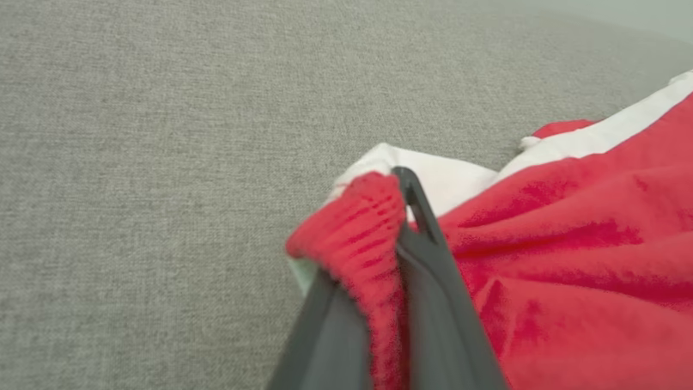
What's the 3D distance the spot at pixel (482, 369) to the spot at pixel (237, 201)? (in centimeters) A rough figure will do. about 12 cm
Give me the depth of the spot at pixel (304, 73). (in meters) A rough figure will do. about 0.21 m
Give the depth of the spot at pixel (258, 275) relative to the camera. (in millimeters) about 145 mm
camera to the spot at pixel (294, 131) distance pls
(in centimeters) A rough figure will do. about 19 cm
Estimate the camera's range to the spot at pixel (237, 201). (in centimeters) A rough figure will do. about 16 cm
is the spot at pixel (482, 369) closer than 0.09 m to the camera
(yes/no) yes
